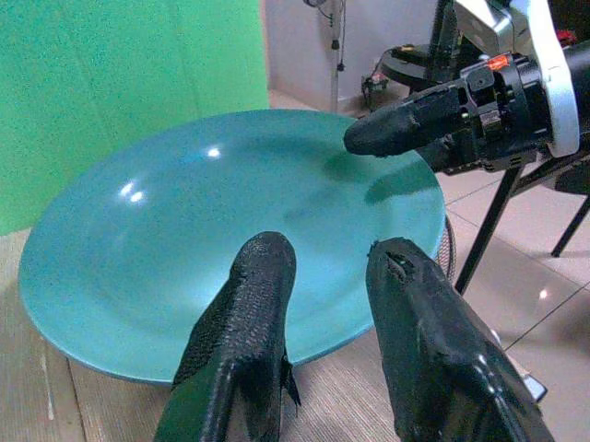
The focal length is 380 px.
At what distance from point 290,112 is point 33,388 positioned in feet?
0.803

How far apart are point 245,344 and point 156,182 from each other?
241 millimetres

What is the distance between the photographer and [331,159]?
0.846 feet

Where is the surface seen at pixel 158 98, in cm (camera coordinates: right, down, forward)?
(-12.9, -11.2, 33.6)

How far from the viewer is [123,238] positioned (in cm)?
23.6

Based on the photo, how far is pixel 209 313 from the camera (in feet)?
0.224

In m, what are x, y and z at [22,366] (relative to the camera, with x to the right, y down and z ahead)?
(-0.172, 0.089, 0.229)

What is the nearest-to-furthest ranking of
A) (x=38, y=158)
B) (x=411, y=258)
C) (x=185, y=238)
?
1. (x=411, y=258)
2. (x=185, y=238)
3. (x=38, y=158)

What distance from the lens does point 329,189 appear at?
245 millimetres

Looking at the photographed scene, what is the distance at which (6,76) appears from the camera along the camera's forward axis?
0.271 meters

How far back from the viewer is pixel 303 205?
0.244 meters

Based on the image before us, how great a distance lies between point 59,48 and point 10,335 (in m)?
0.211

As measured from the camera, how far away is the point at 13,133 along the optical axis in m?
0.287

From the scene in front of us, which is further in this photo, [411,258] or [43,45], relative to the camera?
[43,45]

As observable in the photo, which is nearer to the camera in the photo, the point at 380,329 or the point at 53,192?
the point at 380,329

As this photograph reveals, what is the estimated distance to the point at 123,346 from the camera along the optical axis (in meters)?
0.161

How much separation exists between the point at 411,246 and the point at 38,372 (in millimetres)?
247

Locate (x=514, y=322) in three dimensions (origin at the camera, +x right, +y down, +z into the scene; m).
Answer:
(0.570, 0.267, 0.992)

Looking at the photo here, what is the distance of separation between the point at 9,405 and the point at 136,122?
0.230 meters

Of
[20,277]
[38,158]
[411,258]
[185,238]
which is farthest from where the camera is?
[38,158]

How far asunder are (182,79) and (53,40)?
10.0cm

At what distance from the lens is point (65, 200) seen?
0.237 meters

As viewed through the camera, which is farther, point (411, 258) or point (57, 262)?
point (57, 262)
